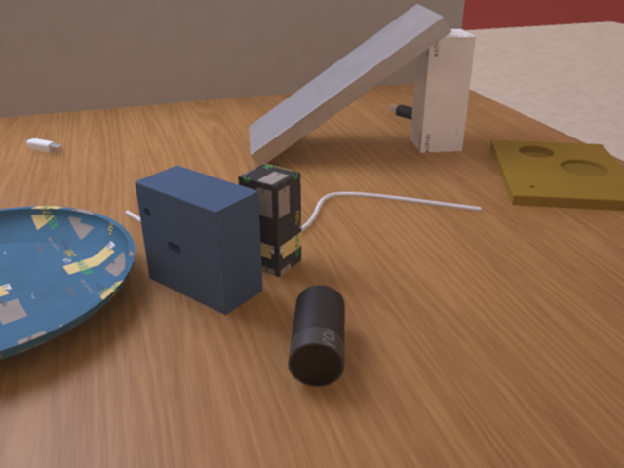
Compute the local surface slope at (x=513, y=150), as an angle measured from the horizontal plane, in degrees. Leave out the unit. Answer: 2
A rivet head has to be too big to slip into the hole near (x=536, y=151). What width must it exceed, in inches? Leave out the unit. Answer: 1.5
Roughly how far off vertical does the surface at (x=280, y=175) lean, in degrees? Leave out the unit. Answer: 90
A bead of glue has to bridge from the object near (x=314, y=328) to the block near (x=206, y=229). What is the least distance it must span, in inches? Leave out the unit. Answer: 1.8
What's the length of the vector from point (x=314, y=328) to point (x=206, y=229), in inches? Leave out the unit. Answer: 4.0
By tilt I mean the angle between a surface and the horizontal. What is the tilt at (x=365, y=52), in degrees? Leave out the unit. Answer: 35
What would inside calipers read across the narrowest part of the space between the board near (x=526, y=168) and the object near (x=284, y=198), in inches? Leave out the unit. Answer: 8.9
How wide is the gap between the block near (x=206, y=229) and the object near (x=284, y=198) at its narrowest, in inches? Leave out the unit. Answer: 0.7
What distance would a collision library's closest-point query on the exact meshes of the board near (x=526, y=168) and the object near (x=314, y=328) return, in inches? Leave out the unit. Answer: 10.1
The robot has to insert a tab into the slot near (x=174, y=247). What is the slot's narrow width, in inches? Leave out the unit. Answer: 0.3
